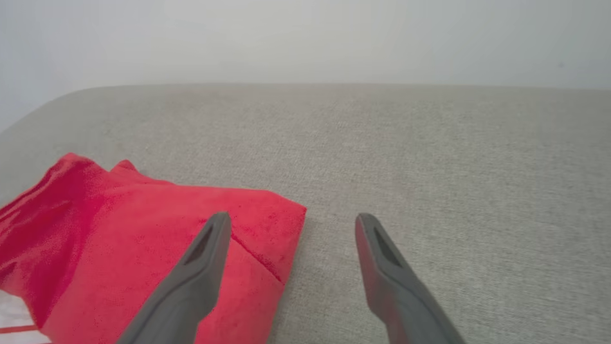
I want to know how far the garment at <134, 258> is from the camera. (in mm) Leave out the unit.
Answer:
184
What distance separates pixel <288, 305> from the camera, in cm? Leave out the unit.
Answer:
19.7
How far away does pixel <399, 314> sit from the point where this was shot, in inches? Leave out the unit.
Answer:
3.0
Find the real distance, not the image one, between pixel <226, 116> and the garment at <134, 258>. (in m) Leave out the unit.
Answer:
0.224
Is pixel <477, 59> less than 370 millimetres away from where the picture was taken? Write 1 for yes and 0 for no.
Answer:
0
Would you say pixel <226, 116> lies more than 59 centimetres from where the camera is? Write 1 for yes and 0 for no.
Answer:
0
